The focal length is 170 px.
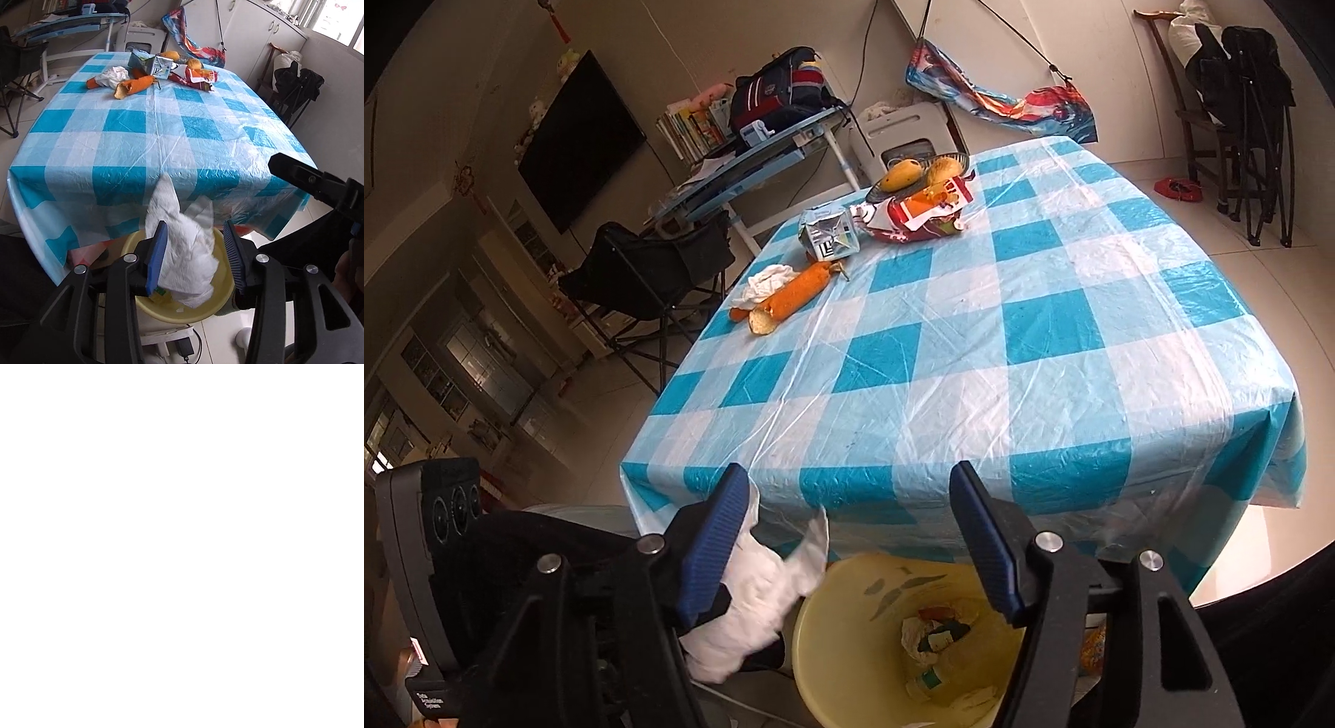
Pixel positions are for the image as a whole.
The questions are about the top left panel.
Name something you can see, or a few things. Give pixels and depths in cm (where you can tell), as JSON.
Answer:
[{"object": "glossy tablecloth", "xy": [151, 134], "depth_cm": 20.0}, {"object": "blown-out window", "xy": [363, 30]}]

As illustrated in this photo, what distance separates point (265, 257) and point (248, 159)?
16.7 cm

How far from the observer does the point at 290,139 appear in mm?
301

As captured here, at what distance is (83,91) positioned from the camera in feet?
0.76

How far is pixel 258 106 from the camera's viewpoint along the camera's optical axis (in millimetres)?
366

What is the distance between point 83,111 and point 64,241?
185 mm

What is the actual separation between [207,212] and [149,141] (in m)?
0.10

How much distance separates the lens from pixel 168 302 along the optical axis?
398 mm

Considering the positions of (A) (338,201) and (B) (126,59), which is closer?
(A) (338,201)

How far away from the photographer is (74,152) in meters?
0.15

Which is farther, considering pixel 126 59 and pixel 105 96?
pixel 126 59

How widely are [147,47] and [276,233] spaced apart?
1377mm

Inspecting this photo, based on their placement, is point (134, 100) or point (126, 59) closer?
point (134, 100)

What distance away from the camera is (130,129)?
0.20 metres

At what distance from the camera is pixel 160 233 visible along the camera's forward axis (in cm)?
10.4

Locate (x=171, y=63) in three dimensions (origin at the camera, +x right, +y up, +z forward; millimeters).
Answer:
(-24, 230, 280)

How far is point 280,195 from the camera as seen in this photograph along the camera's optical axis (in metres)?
0.27

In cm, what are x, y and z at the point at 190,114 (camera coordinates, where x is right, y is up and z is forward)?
(1.2, 10.7, 25.7)
